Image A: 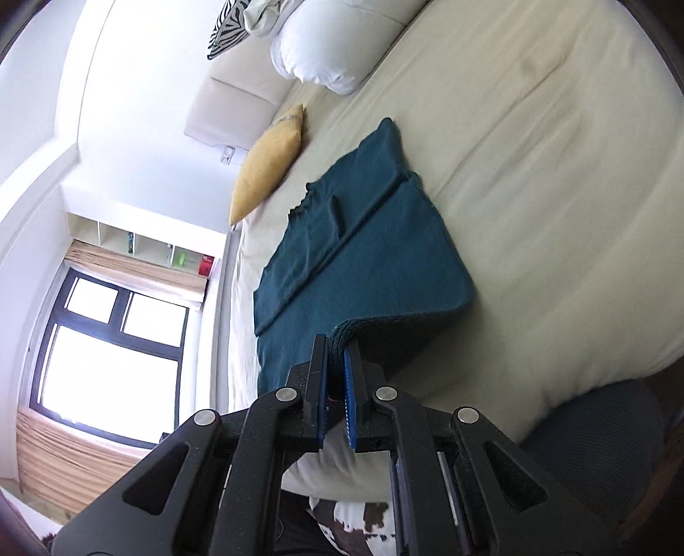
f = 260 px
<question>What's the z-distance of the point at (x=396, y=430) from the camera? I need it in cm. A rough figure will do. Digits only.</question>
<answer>6</answer>
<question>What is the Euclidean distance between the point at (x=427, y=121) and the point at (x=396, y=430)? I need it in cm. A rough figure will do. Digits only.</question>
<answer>37</answer>
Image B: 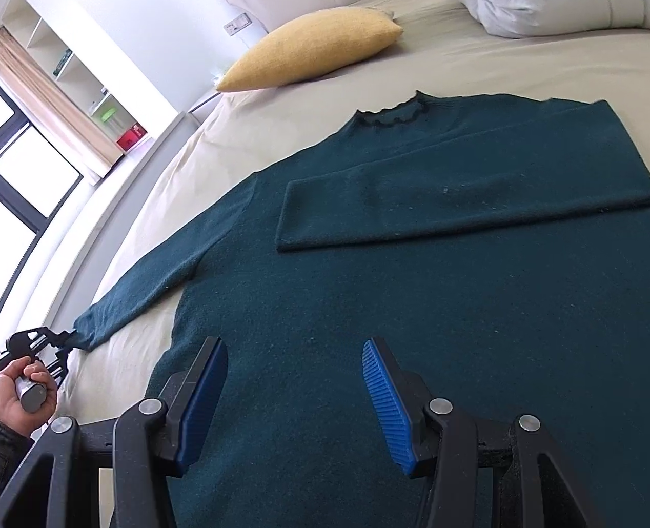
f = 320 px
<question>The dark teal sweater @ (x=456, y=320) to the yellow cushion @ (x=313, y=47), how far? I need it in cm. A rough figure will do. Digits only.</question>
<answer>62</answer>
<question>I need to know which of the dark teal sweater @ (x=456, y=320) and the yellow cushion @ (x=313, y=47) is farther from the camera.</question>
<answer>yellow cushion</answer>
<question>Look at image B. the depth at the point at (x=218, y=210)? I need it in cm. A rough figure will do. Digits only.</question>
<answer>43</answer>
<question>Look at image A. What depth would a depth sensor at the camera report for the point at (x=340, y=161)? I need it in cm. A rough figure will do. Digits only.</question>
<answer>48</answer>
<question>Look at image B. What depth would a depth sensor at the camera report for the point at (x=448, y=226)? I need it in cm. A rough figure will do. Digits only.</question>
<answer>23</answer>
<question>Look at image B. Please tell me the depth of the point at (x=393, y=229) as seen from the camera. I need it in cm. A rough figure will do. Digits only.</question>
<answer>26</answer>
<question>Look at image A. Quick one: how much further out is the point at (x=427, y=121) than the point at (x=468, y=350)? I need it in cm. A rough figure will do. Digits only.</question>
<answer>11</answer>
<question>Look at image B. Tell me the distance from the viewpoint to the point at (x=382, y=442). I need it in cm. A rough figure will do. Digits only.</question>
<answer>17</answer>
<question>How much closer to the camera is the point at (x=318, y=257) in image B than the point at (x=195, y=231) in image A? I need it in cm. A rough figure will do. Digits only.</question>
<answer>185</answer>
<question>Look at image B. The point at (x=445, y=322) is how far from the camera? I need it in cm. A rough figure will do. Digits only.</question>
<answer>20</answer>
